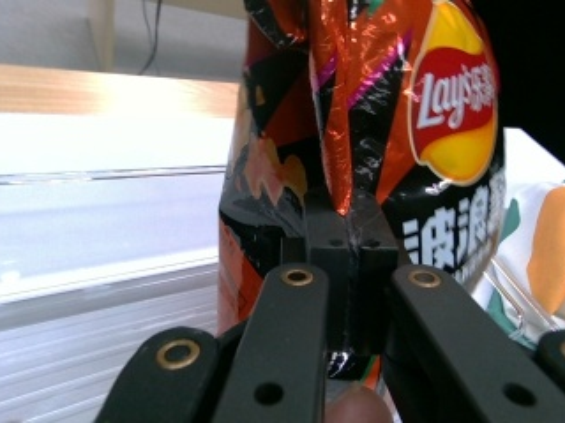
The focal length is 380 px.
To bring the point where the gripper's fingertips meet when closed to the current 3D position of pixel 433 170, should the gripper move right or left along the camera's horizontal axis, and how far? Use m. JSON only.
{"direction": "right", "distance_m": 0.035}

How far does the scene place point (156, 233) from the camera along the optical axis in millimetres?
247

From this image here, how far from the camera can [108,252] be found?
0.748 feet

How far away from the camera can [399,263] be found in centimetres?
8.4

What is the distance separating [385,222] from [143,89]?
328 millimetres

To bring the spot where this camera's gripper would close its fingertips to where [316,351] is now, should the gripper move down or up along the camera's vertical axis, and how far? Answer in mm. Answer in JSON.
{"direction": "down", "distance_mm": 18}

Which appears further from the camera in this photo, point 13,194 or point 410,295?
point 13,194

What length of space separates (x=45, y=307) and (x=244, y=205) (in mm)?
132

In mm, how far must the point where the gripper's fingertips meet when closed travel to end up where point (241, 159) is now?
45

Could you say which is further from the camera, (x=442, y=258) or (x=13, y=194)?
(x=13, y=194)

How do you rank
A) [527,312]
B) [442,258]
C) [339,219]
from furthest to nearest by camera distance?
[527,312] > [442,258] > [339,219]

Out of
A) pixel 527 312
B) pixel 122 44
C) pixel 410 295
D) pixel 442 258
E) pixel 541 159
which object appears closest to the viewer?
pixel 410 295

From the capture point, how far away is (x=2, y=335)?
18.4cm

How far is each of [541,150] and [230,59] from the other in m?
1.683

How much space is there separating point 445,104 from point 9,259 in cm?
22.3

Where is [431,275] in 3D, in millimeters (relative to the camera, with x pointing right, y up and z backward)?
(30, -13, -75)

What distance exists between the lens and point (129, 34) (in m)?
1.414

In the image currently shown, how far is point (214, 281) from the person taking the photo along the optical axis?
0.780 ft

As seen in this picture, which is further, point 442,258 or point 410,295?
point 442,258

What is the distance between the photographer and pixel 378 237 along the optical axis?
87mm

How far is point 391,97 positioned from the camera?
108 mm

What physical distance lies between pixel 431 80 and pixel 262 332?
9.4cm

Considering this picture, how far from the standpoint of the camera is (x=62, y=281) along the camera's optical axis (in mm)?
209

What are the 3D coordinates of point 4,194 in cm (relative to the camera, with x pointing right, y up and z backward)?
(-16.5, 1.0, -23.3)

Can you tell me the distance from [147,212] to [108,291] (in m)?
0.062

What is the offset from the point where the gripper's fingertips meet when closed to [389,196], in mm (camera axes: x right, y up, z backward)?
(18, 7, -4)

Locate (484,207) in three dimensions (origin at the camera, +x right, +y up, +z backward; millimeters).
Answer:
(78, 2, -144)
